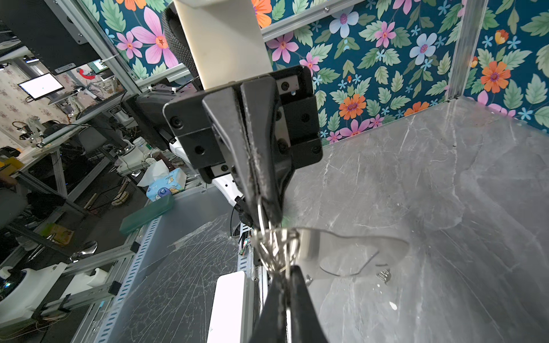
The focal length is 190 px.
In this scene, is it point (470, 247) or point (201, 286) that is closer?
point (470, 247)

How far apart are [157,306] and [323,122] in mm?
732

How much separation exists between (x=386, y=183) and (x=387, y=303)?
0.28 metres

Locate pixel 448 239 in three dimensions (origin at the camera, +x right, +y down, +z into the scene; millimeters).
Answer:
(328, 142, 394)

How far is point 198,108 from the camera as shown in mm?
122

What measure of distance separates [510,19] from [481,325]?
697 millimetres

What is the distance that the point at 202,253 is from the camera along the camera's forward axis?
0.56m

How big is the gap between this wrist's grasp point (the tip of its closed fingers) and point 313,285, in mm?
377

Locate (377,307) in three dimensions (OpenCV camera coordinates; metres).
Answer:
(0.165, 0.245, 0.355)

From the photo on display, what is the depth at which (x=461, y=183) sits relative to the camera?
466mm

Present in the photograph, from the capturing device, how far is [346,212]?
51.0cm

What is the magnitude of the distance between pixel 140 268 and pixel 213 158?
665 mm

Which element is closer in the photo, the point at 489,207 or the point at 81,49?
the point at 489,207

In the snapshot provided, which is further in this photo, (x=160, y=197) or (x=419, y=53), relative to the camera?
(x=160, y=197)

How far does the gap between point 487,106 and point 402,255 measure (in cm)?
58.0

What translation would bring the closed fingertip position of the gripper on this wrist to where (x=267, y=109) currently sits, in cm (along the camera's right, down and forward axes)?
(-1.0, -7.9, 1.1)

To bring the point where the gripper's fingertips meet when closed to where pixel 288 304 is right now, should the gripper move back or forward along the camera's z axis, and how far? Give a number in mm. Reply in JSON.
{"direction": "back", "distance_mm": 22}

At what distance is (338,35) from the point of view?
59.0 cm

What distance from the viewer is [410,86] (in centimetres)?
71.2

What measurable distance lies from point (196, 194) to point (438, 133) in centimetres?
86.7

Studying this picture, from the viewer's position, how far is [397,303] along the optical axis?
0.35 meters

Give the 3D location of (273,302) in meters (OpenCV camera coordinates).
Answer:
(-0.005, 0.047, 0.071)

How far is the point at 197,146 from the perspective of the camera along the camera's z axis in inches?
5.68

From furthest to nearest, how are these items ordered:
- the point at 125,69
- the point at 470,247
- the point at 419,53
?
the point at 419,53
the point at 125,69
the point at 470,247

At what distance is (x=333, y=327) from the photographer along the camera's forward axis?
0.35 meters

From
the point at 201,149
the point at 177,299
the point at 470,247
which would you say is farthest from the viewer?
the point at 177,299

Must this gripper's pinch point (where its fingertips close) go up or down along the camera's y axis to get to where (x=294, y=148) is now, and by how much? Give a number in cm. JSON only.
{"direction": "up", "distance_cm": 6.3}
